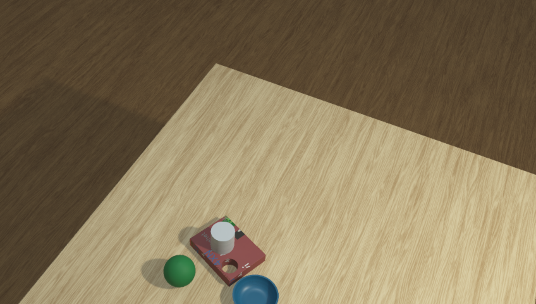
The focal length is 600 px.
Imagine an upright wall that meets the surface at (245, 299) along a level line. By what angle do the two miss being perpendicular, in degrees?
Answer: 3 degrees
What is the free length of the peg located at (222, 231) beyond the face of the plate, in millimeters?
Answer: 42 millimetres
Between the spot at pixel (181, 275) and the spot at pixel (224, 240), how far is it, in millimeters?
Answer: 96 millimetres
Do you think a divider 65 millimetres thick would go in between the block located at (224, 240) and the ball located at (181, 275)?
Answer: no
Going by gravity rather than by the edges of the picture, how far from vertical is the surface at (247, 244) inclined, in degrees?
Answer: 90 degrees
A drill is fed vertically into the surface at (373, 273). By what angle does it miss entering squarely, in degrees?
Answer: 0 degrees
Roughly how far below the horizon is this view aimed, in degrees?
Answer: 47 degrees
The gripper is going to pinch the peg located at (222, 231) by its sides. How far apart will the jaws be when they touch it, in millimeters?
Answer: 44 millimetres
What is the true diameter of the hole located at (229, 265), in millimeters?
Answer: 31 millimetres
